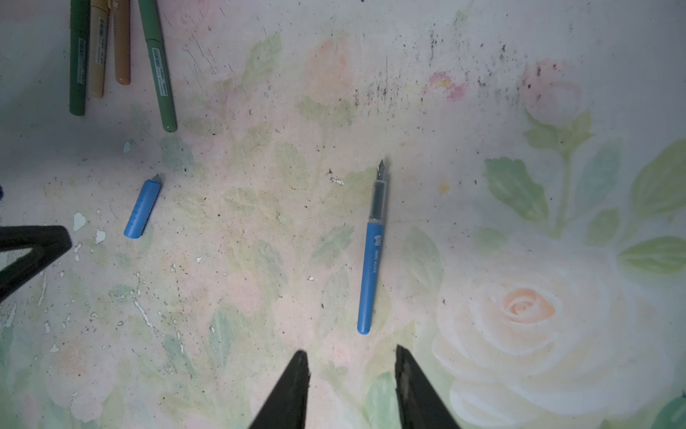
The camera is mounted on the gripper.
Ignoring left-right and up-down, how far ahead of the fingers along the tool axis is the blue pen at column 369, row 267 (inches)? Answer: around 3.5 inches
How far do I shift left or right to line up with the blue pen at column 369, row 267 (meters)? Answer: 0.018 meters to the right
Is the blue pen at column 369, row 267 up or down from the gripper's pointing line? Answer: down
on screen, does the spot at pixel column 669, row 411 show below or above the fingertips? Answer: below
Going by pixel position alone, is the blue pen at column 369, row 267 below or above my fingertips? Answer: above
